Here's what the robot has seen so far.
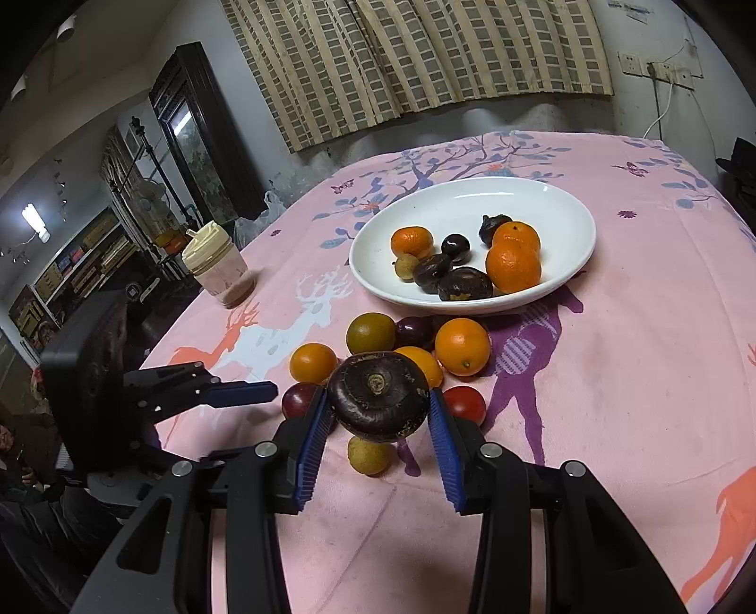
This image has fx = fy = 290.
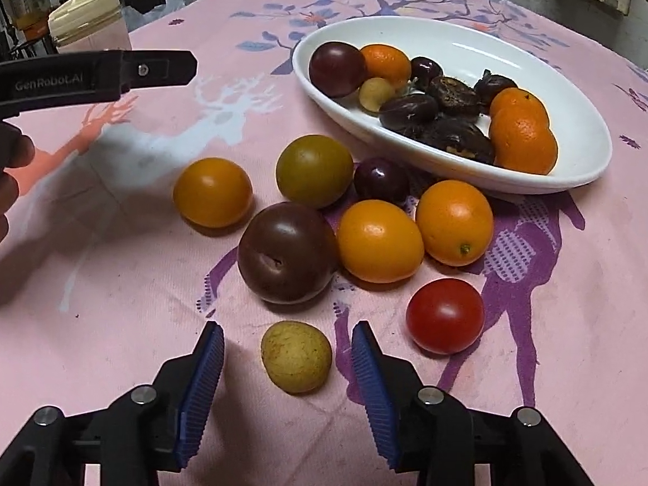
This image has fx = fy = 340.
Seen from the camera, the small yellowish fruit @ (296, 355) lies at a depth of 112mm.
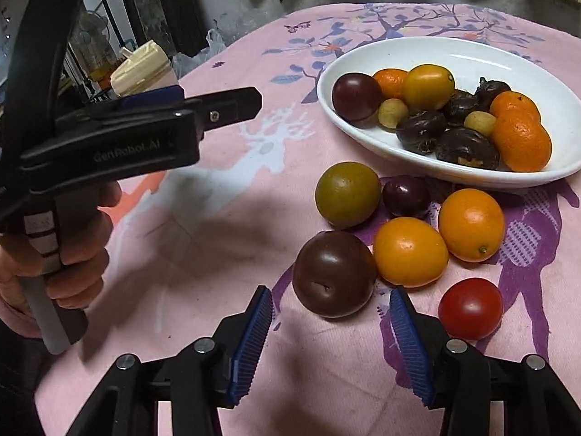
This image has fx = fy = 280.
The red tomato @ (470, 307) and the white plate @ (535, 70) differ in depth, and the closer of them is the red tomato.
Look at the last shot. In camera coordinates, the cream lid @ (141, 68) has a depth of 232mm.
